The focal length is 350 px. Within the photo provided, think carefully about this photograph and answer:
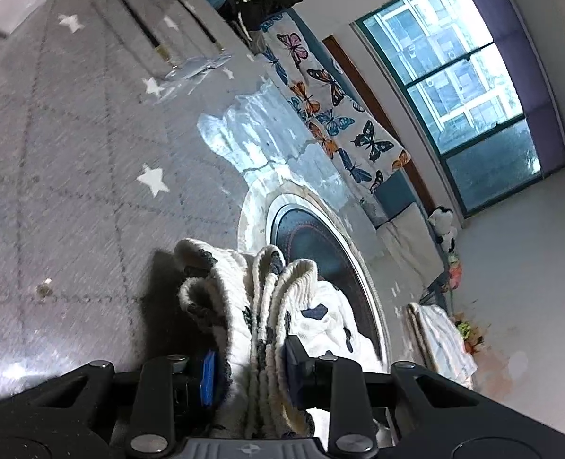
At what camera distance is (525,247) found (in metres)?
2.36

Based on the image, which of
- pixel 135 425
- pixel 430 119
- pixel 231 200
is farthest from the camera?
pixel 430 119

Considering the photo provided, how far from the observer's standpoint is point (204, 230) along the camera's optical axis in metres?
0.25

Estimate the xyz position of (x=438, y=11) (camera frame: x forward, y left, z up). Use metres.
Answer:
(2.223, -1.274, 1.752)

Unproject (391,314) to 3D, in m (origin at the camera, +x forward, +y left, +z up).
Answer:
(0.581, -0.192, -0.144)

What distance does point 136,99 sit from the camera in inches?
9.80

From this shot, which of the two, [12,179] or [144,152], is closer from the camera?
[12,179]

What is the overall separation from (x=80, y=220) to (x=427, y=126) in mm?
3047

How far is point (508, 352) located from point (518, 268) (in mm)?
741

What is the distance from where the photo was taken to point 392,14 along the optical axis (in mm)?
2317

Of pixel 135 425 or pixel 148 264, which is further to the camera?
pixel 148 264

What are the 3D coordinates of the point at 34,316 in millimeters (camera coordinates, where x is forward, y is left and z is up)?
(120, 105, -35)

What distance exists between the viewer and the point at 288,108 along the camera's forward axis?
1.997 ft

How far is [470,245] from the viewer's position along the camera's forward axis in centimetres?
281.8

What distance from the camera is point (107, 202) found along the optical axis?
184 millimetres

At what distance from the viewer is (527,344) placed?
1.78 meters

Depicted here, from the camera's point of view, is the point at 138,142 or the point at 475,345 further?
the point at 475,345

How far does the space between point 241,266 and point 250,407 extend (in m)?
0.06

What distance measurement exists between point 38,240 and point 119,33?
0.772 feet

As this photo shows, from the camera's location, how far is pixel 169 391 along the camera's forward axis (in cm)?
7.8

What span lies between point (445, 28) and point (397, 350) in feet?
9.13

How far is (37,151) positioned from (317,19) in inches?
84.37

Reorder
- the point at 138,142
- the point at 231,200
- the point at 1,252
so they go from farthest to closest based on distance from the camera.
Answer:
the point at 231,200
the point at 138,142
the point at 1,252
